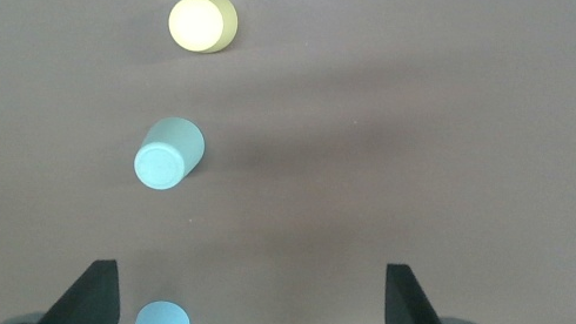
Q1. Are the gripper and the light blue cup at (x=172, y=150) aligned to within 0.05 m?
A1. No.

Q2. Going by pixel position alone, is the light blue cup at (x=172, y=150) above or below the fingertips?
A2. Above.

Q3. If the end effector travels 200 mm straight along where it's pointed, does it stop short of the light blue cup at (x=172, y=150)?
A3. Yes.

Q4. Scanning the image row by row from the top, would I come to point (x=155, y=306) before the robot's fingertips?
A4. No.

